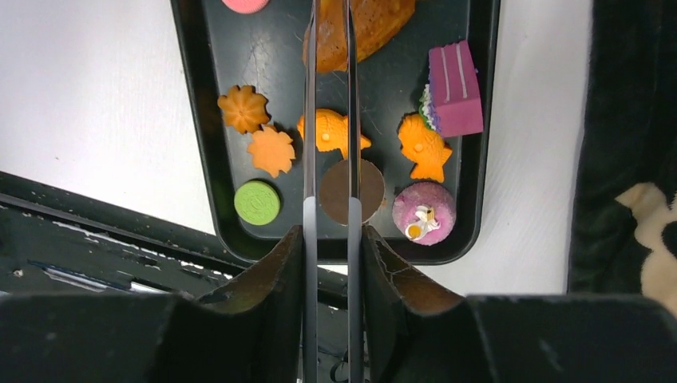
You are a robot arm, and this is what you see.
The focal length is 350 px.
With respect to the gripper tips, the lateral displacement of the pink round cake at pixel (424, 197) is 76 millimeters to the right.
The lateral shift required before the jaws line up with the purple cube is 83 millimeters to the right.
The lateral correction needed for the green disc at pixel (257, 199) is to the left.
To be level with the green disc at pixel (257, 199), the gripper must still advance 120 millimeters.
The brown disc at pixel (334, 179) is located 147 millimeters from the end effector's fingertips.
